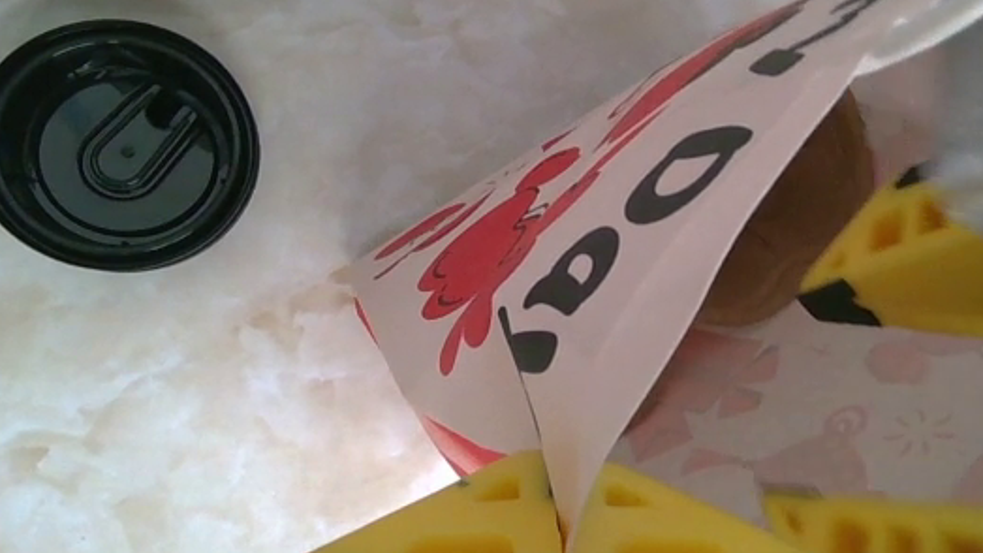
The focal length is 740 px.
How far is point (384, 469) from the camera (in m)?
0.320
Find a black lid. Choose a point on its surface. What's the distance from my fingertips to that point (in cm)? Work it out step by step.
Where the fingertips would meet: pixel (567, 496), depth ≈ 9.4 cm
Black lid: pixel (115, 143), depth ≈ 27.4 cm
Ahead = object depth - fingertip depth = 27.4 - 9.4 = 18.0 cm
Right of the fingertips ≈ -16.7 cm
Down from the fingertips ≈ -6.5 cm
Distance = sqrt(ahead^2 + right^2 + down^2) = sqrt(18.0^2 + (-16.7)^2 + (-6.5)^2) = 25.4 cm
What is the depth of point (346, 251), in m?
0.318
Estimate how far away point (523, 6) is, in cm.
34.6
